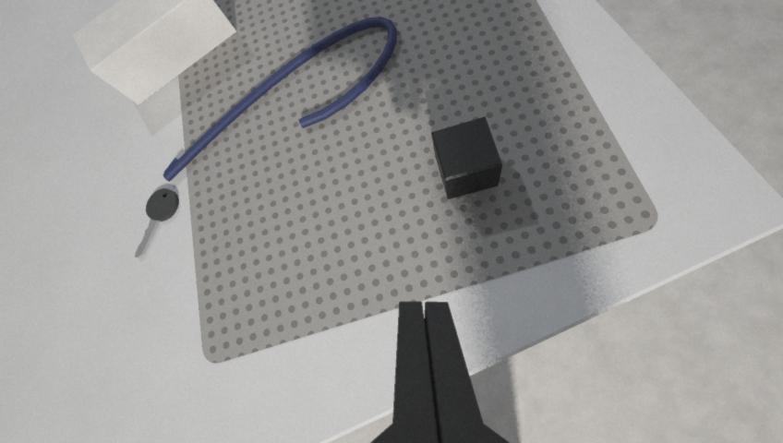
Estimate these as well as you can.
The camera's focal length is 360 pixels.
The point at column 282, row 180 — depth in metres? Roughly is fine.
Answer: approximately 0.24 m
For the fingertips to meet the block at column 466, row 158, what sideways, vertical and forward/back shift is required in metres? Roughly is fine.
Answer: 0.03 m to the right; 0.02 m up; 0.10 m forward
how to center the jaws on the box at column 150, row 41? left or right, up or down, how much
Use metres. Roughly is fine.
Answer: 0.18 m to the left; 0.08 m up
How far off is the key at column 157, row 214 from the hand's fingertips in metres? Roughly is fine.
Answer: approximately 0.22 m
